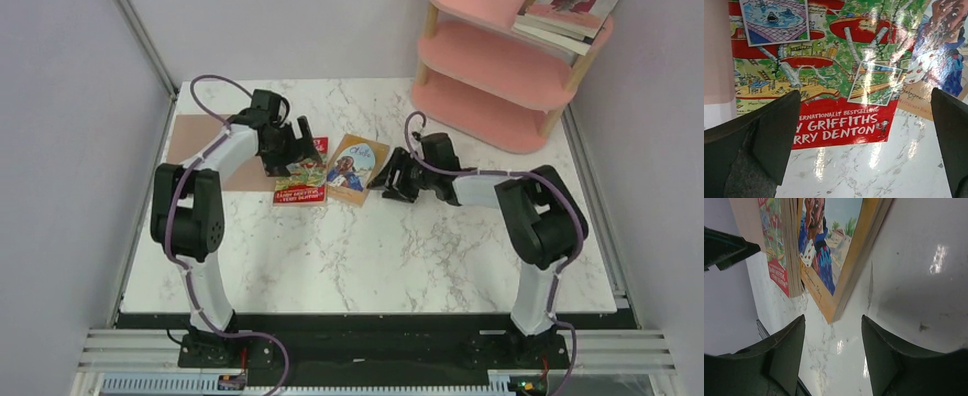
Prompt: Tell me whether the red Treehouse book at 835,31 is left or right of the end effector.
Response: left

Prompt: How far is the red Treehouse book at 835,31 beyond where the jaws currently end, along the gripper axis? (Unit: centimetres) Just the number.
Response: 4.1

